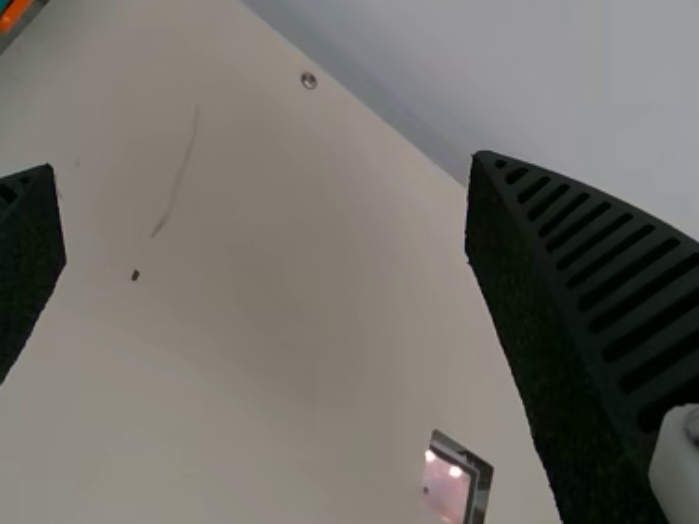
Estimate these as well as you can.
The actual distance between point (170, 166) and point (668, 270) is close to 379 mm.
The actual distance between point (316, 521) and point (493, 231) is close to 358 mm.
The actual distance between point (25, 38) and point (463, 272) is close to 360 mm.
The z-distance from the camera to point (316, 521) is 444 mm.
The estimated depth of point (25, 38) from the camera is 400 mm.
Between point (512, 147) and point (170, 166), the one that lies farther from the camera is point (512, 147).
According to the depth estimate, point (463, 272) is 583 mm from the camera.
